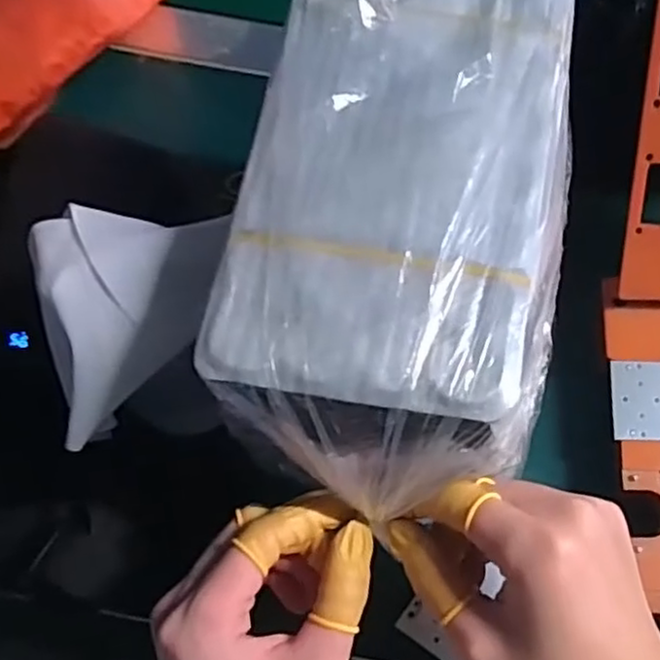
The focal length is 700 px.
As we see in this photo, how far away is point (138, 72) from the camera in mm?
532

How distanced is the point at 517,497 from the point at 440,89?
0.498ft

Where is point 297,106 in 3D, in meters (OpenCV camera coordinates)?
(-0.007, -0.076, 0.263)

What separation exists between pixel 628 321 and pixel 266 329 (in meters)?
0.21

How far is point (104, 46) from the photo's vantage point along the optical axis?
1.665ft

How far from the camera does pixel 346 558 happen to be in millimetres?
279

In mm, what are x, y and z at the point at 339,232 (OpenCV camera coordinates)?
(7, -31, 242)

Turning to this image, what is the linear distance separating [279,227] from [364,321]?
0.04 metres

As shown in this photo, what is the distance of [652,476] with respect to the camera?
0.33m

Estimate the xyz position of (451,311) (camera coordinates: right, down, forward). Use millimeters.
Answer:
(42, -5, 227)

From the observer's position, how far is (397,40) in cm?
26.8

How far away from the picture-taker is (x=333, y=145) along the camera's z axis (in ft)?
0.83

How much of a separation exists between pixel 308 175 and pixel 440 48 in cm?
6.9

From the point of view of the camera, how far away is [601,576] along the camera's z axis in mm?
229

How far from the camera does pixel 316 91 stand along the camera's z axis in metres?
0.26

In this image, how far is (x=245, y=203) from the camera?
25.6cm
